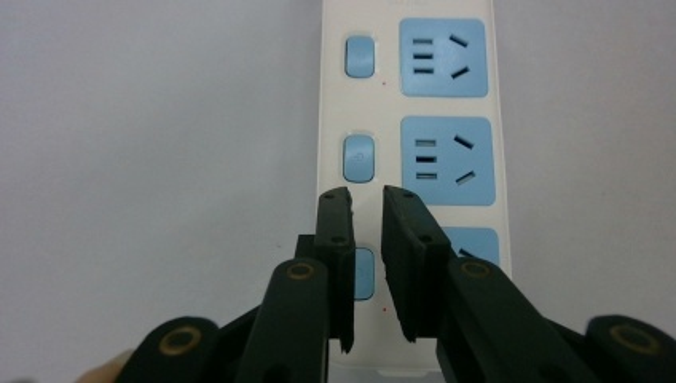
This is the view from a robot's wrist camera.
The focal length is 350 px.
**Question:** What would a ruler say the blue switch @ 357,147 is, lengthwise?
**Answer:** 1.9 centimeters

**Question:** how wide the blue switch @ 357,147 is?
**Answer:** 1.2 centimeters

